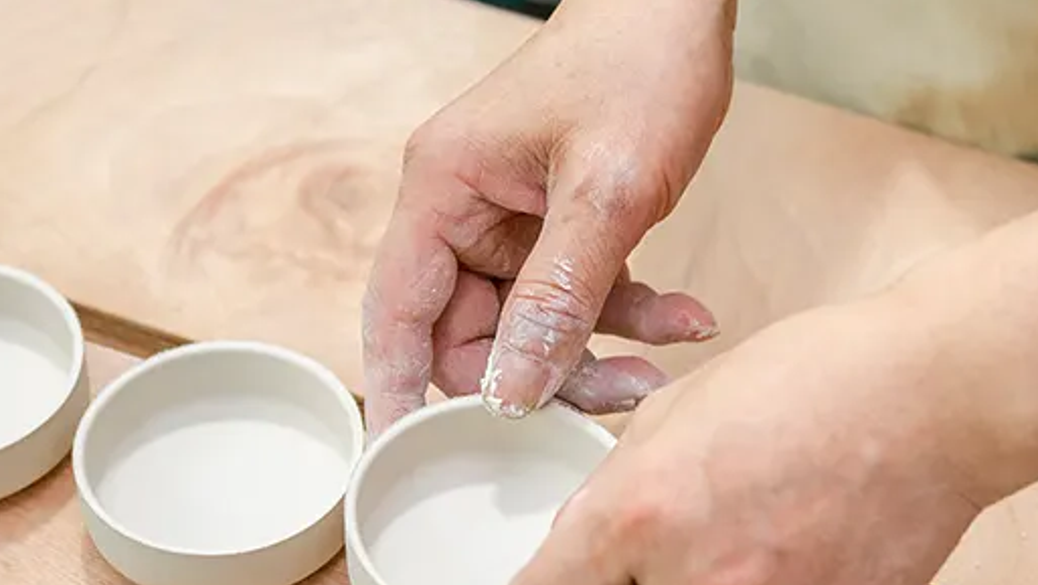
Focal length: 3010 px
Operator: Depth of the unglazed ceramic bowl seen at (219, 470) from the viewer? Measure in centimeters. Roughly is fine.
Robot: 95 cm
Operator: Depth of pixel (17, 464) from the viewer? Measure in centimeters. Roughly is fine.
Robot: 93 cm
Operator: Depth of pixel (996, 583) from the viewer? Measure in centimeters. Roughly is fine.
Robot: 94 cm
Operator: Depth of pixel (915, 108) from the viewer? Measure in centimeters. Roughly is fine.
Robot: 112 cm
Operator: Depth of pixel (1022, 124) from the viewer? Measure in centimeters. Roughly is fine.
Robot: 110 cm
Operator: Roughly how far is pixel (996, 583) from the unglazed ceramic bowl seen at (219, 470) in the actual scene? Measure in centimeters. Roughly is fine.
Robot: 25 cm
